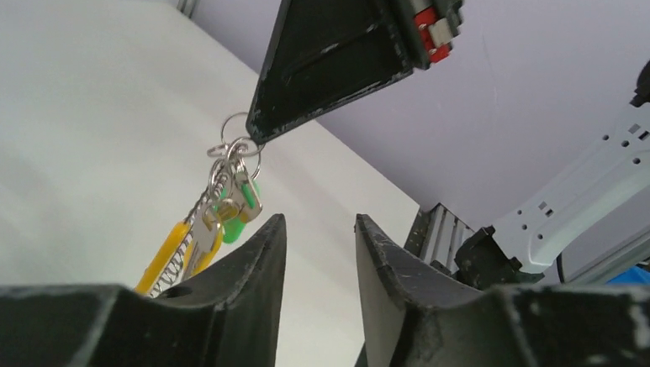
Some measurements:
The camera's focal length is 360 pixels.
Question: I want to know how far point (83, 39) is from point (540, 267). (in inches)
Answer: 26.6 inches

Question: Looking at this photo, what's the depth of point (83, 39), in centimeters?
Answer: 52.6 centimeters

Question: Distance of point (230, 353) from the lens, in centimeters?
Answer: 5.9 centimeters

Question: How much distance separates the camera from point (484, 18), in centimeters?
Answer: 63.1 centimeters

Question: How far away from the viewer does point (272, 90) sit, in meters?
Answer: 0.164 meters

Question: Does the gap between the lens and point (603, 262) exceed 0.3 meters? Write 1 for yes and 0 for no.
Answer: 1

